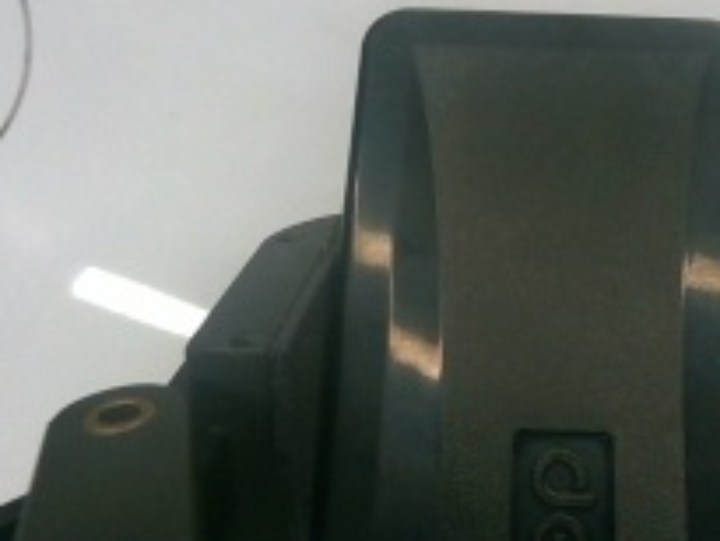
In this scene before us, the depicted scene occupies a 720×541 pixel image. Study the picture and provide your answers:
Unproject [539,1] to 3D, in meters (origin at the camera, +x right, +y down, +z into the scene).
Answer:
(0.047, -0.070, 0.195)

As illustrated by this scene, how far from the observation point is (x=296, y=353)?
2.99 inches

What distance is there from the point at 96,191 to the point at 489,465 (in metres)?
0.137

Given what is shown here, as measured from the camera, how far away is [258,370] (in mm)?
71

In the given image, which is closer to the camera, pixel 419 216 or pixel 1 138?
pixel 419 216

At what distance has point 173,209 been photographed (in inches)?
7.19

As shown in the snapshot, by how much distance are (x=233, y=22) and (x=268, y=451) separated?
0.157m

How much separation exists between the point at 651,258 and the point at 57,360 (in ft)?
0.424

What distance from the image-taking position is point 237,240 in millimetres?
176

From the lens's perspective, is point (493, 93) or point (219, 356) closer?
point (219, 356)

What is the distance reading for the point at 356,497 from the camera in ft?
0.260

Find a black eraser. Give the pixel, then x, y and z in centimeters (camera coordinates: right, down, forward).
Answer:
(563, 370), at (2.2, 1.1, 8.0)

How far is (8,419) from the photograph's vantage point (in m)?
0.165

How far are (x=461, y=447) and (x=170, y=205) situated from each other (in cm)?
12.2

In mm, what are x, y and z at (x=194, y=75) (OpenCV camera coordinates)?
(-40, -48, 200)

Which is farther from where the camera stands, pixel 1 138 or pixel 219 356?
pixel 1 138

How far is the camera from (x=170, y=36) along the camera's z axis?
207 mm

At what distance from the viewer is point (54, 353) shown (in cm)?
17.1
